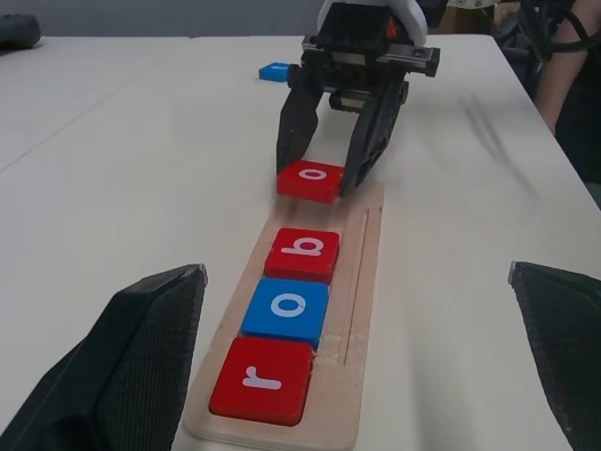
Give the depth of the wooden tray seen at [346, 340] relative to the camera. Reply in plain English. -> The wooden tray seen at [346, 340] lies at roughly 16.5 cm from the camera.
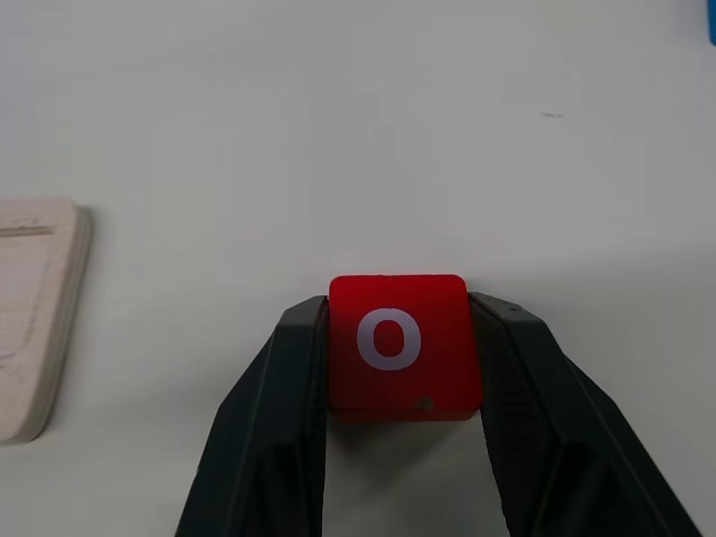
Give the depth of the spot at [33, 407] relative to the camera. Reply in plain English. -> The spot at [33, 407] lies at roughly 9.3 cm from the camera.
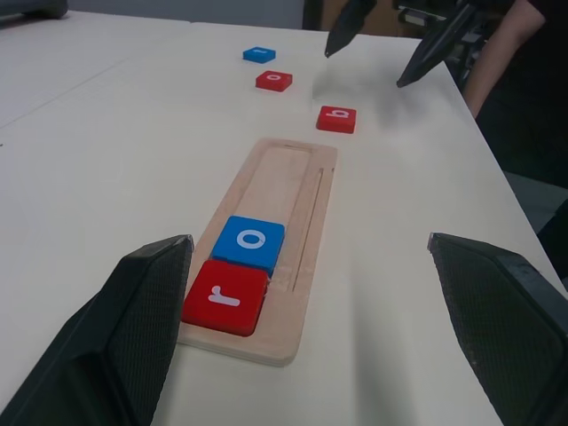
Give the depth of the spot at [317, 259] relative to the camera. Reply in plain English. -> The spot at [317, 259] lies at roughly 17.2 cm from the camera.
